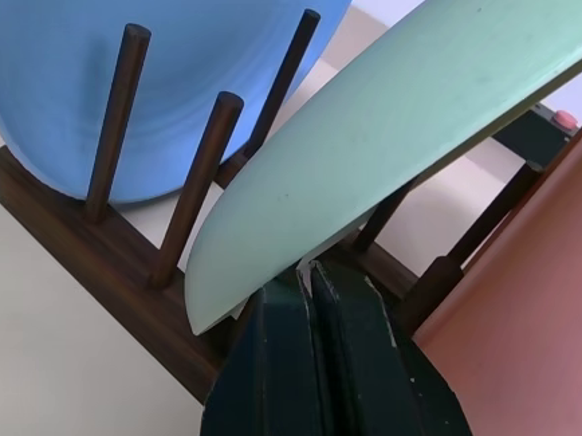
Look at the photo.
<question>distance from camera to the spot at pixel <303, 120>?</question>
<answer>Roughly 3.7 inches.</answer>
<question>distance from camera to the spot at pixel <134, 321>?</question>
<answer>Roughly 7.4 inches.</answer>
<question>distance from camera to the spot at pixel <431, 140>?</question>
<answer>Roughly 3.0 inches.</answer>
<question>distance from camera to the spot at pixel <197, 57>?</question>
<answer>Roughly 9.1 inches.</answer>
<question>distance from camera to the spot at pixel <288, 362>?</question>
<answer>Roughly 2.6 inches.</answer>
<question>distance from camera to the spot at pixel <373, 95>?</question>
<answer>Roughly 3.3 inches.</answer>
